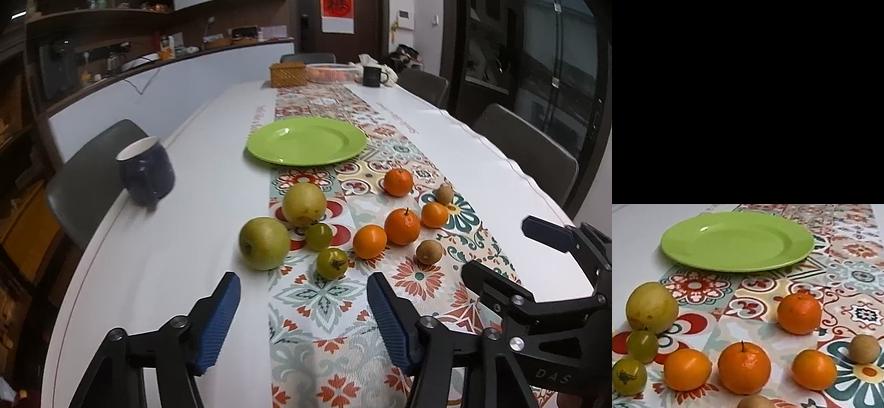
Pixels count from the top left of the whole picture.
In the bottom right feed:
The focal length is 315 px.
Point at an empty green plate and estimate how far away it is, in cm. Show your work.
Pixel: (736, 241)
Edge pixels: (660, 241), (815, 241)
Size in pixels = 815 - 660 = 155 px
True size ≈ 21.8 cm
Depth = focal length × true size / size in pixels = 315 × 21.8 / 155 = 44.3 cm
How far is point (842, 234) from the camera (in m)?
0.519
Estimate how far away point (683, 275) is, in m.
0.379
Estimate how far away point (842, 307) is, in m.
0.339
